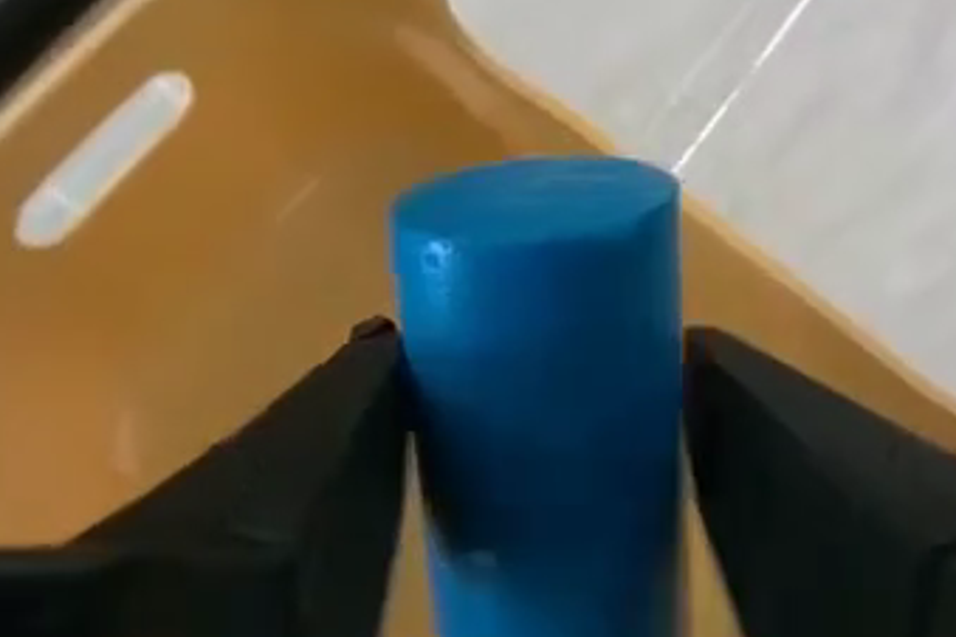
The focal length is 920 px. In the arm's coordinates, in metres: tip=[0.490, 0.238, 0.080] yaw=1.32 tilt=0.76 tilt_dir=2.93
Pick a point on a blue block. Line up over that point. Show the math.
Blue block: pixel (540, 390)
Where the gripper would land: (549, 362)
Error right in the picture: about -0.002 m
Error up in the picture: about -0.008 m
Picture right, in the arm's axes = (cos(yaw), sin(yaw)) = (cos(1.32), sin(1.32)) = (0.248, 0.969)
Picture up, in the arm's axes = (-sin(yaw), cos(yaw)) = (-0.969, 0.248)
Move = error right * picture right + error up * picture up = -0.002 * (0.248, 0.969) + (-0.008) * (-0.969, 0.248) = (0.007, -0.004) m
New position = tip + move = (0.490, 0.238) + (0.007, -0.004) = (0.497, 0.234) m
Distance to move = sqrt(0.007^2 + (-0.004)^2) = 0.008 m
Lined up before the move (within 0.02 m)? 0.008 < 0.02, so yes
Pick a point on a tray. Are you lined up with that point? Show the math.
Tray: pixel (7, 365)
Where the gripper would land: (549, 362)
Error right in the picture: about -0.075 m
Error up in the picture: about 0.003 m
Picture right, in the arm's axes = (cos(yaw), sin(yaw)) = (cos(1.32), sin(1.32)) = (0.248, 0.969)
Picture up, in the arm's axes = (-sin(yaw), cos(yaw)) = (-0.969, 0.248)
Move = error right * picture right + error up * picture up = -0.075 * (0.248, 0.969) + 0.003 * (-0.969, 0.248) = (-0.022, -0.072) m
New position = tip + move = (0.490, 0.238) + (-0.022, -0.072) = (0.468, 0.166) m
Distance to move = sqrt((-0.022)^2 + (-0.072)^2) = 0.075 m
Lined up (within 0.02 m)? 0.075 >= 0.02, so no
